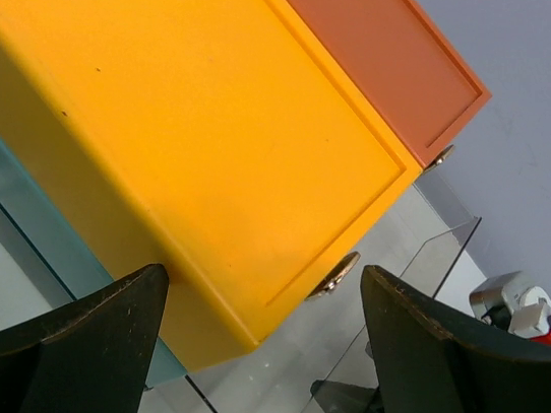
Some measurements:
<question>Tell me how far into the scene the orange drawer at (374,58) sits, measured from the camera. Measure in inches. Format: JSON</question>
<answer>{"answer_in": 11.0}</answer>
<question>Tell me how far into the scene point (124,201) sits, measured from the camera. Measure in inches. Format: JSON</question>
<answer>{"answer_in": 5.8}</answer>
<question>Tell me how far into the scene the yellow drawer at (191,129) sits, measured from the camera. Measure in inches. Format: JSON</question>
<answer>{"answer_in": 6.8}</answer>
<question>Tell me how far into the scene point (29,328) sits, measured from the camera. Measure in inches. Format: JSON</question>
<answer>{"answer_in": 3.3}</answer>
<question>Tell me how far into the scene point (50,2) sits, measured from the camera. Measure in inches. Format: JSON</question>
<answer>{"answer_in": 6.5}</answer>
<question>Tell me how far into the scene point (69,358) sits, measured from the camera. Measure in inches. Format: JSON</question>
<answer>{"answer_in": 3.1}</answer>
